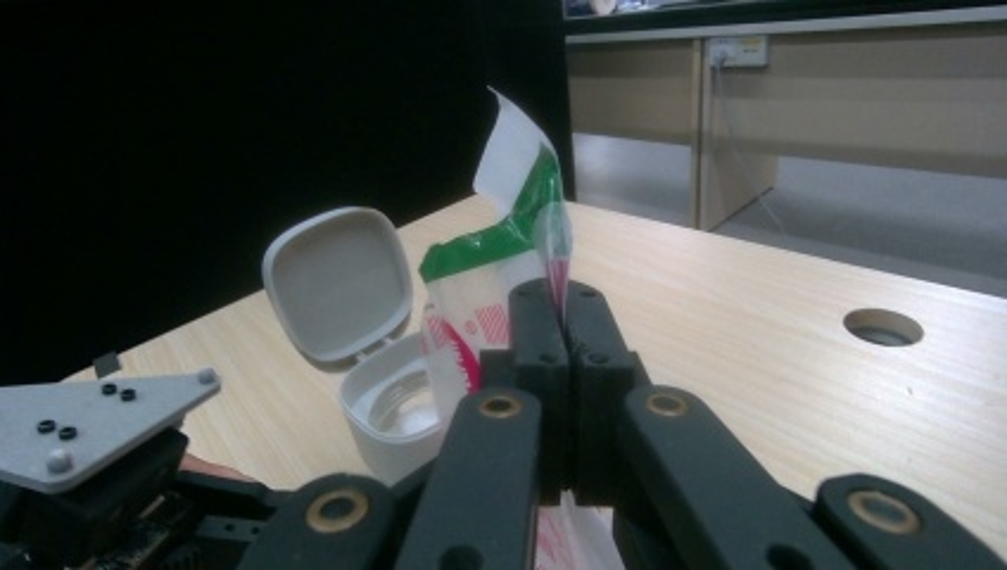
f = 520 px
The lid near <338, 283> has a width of 7.3 cm.
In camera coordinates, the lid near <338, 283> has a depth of 27.5 cm.
